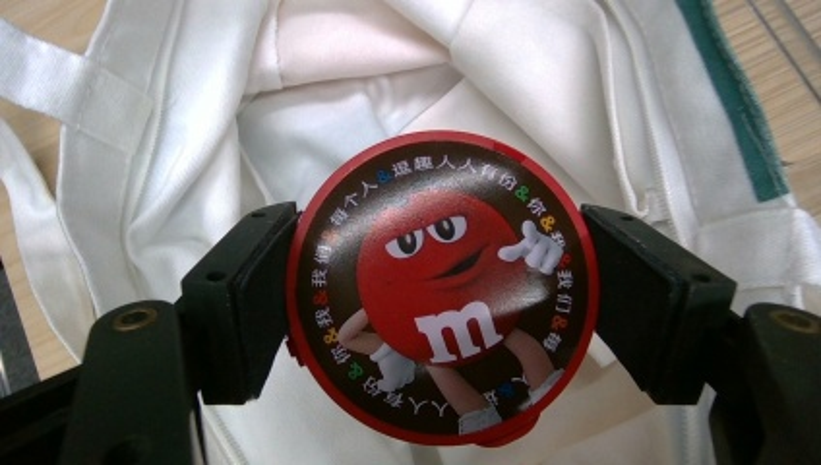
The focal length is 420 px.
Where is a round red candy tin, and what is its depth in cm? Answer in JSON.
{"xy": [442, 278], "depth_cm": 7.7}
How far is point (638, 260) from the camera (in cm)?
7.5
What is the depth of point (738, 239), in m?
0.125
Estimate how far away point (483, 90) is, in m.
0.203
